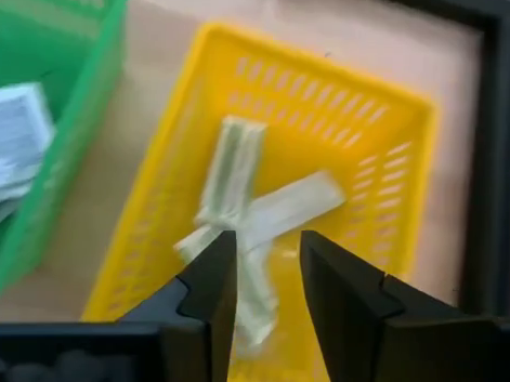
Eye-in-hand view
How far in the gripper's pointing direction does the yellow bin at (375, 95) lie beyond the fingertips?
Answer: 71mm.
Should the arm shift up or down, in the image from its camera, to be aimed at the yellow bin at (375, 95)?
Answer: Up.
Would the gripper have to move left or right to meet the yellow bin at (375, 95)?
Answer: Right.
